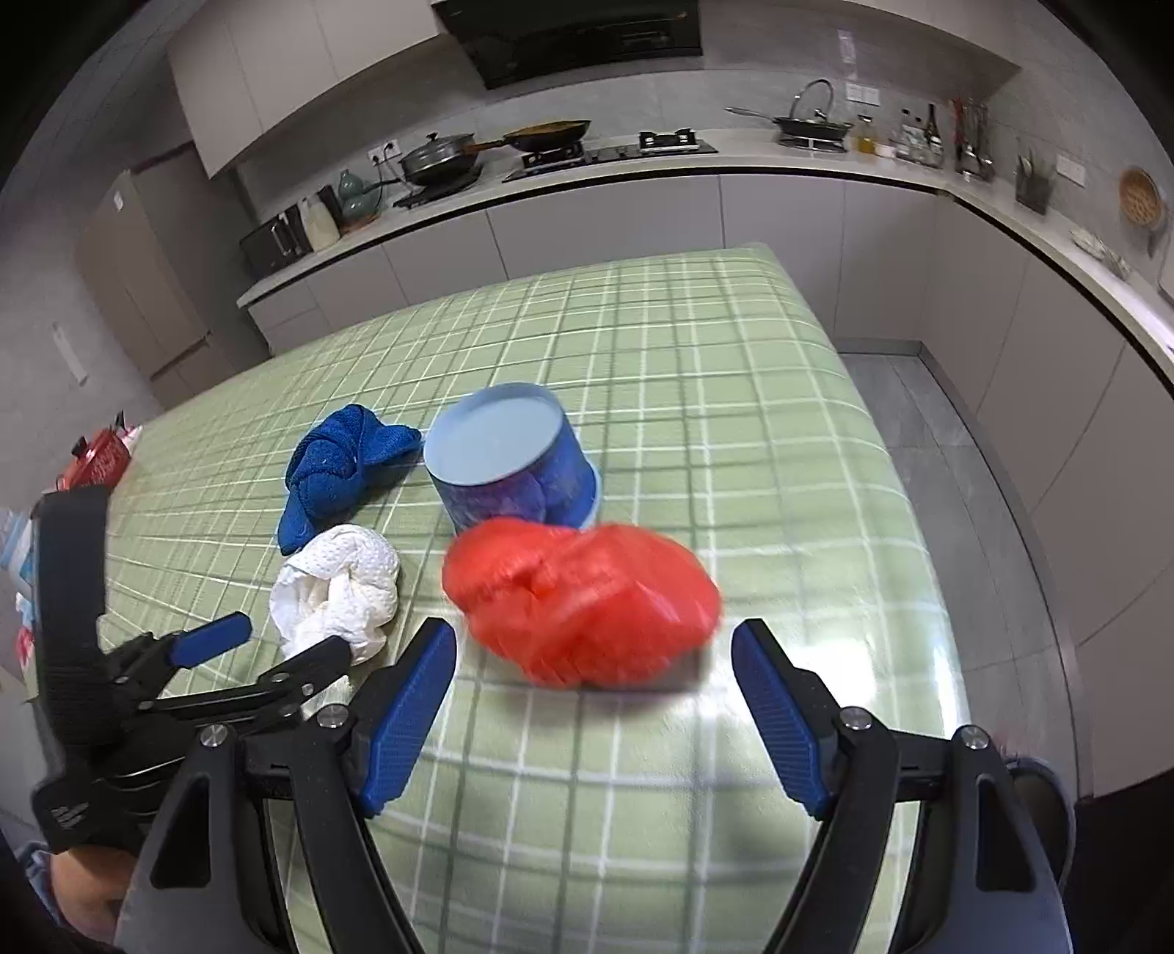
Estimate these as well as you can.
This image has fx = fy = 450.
### Tell me how far into the scene the hob at (560,158) sits, measured from the camera. A rough figure will do.
About 129 cm

### Need the farther of the red plastic bag at (582,605) and the table at (734,410) from the camera.
The table

### how far apart the hob at (560,158) and the table at (734,410)
A rough figure will do.
About 161 cm

### What would you say the width of the red plastic bag at (582,605) is? A rough figure will do.
About 5 cm

